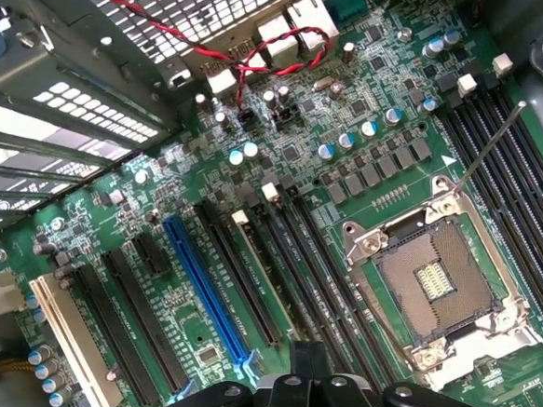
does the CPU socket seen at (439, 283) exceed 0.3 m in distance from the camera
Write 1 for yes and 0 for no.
0
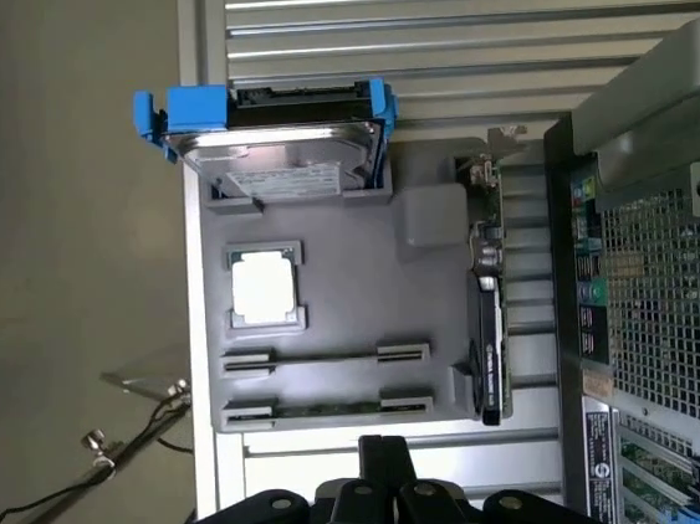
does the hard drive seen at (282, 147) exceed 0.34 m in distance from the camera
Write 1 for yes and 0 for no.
0
